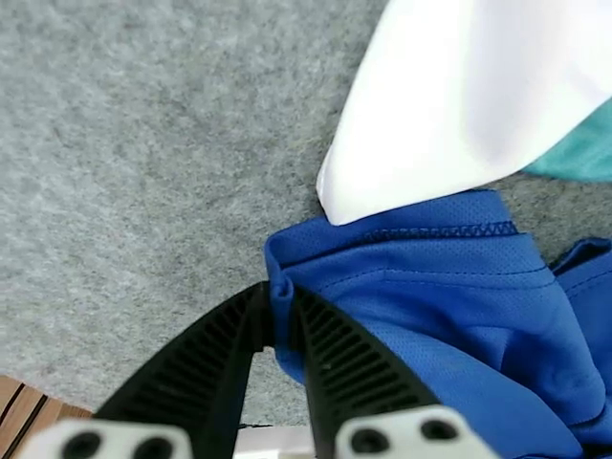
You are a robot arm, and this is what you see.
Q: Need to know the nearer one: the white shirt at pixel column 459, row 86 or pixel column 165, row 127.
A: white shirt at pixel column 459, row 86
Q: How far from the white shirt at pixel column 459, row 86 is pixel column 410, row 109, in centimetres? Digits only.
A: 1.2
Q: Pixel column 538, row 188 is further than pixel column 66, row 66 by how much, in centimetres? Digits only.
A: 3.2
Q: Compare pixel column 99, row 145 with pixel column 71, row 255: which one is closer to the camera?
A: pixel column 99, row 145
